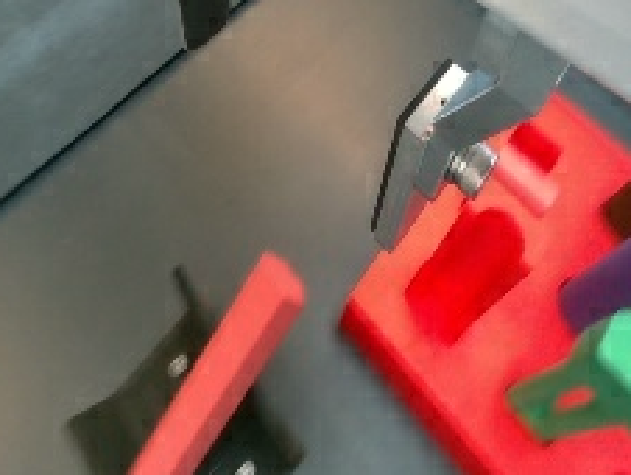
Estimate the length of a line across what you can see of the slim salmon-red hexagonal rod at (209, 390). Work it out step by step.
Real span ≈ 3.1 cm
Edge pixels: (189, 377), (236, 407)
Span in the image = √((236 − 189)² + (407 − 377)²) = 56 px
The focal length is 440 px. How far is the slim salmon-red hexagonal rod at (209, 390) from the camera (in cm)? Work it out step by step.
Distance = focal length × real span / span in the image = 440 × 3.1 / 56 = 24.4 cm
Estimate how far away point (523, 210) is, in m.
0.22
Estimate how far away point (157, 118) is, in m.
0.42
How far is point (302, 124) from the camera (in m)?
0.42
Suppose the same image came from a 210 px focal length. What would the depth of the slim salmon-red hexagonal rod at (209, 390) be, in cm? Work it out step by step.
Distance = focal length × real span / span in the image = 210 × 3.1 / 56 = 11.6 cm
